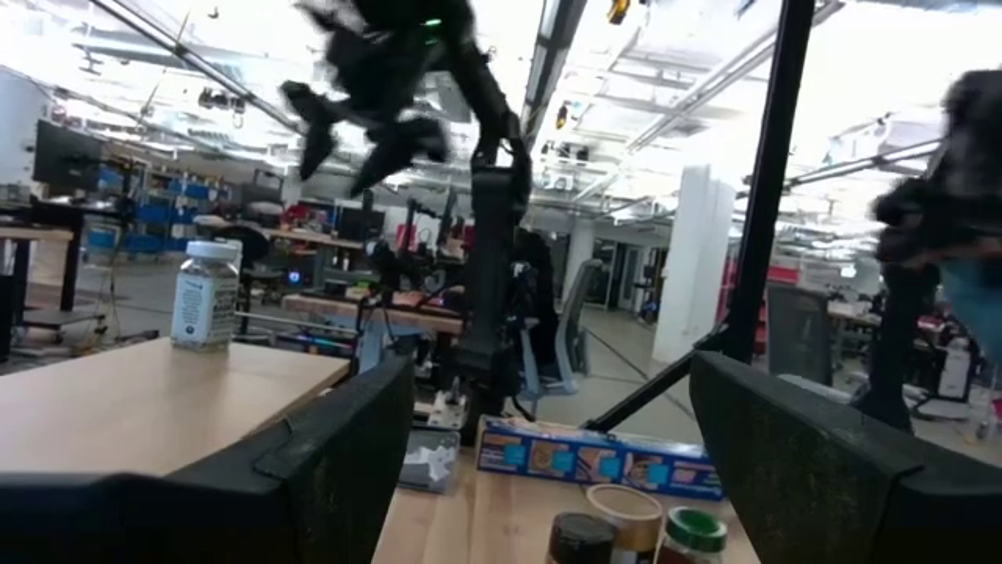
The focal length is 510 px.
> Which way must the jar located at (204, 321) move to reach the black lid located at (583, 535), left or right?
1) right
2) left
1
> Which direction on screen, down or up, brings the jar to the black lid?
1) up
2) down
2
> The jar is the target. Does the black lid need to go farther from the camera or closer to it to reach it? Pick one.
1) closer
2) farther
2
